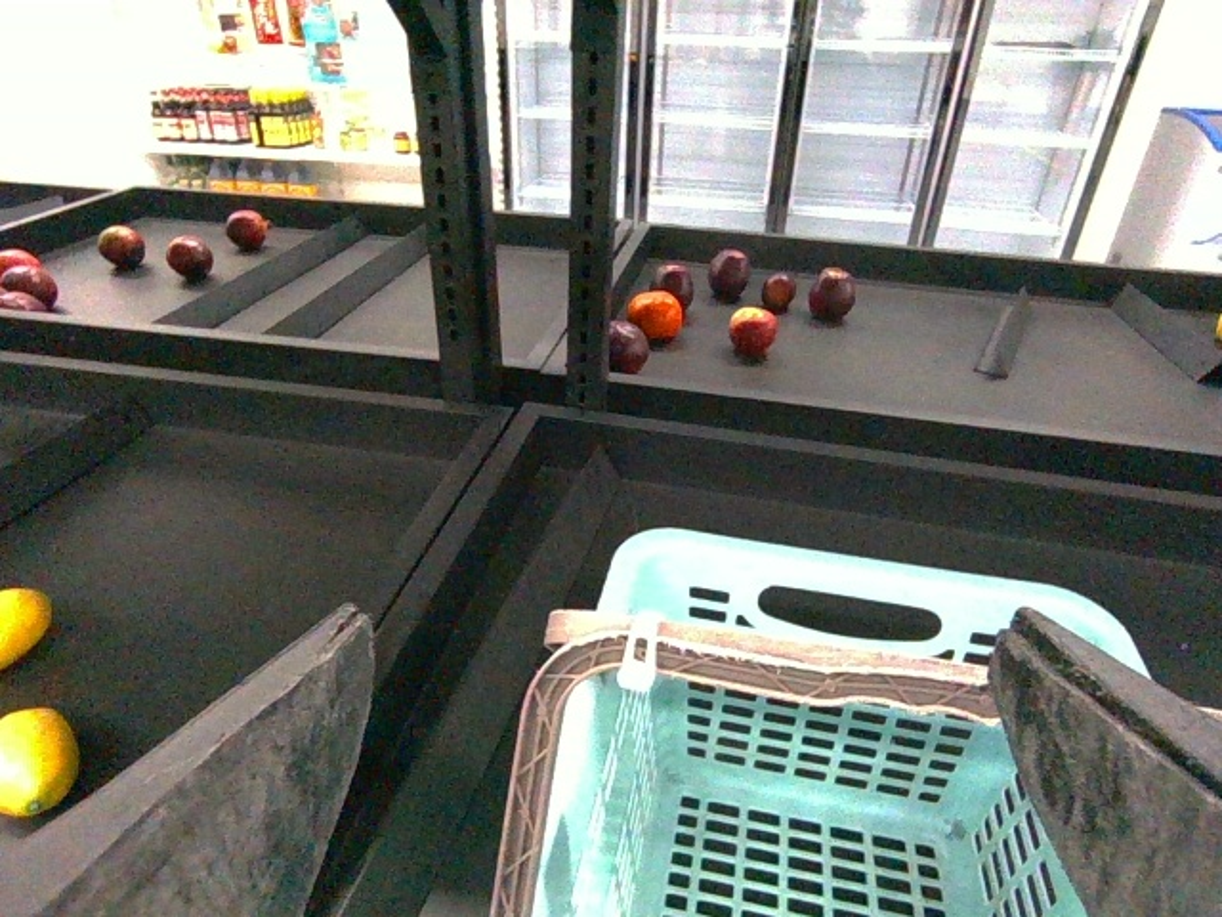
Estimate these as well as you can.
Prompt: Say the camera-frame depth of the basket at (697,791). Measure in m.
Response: Estimated at 0.545 metres.

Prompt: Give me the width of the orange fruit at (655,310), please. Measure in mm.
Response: Looks like 90 millimetres.

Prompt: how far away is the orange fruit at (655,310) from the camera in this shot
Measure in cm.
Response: About 122.6 centimetres from the camera.

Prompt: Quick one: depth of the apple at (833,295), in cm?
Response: 133.3 centimetres from the camera.

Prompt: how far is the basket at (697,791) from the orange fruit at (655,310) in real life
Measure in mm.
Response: They're about 837 millimetres apart.

